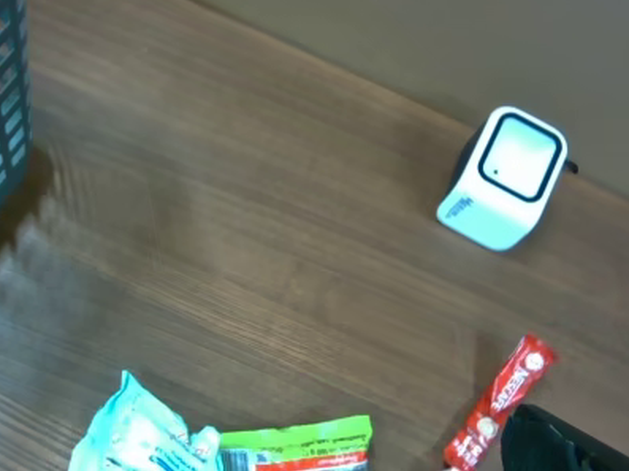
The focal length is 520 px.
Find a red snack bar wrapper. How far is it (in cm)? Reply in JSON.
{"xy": [531, 357], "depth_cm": 46.7}
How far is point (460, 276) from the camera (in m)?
0.536
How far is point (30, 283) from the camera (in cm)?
44.1
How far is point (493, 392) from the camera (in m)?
0.467
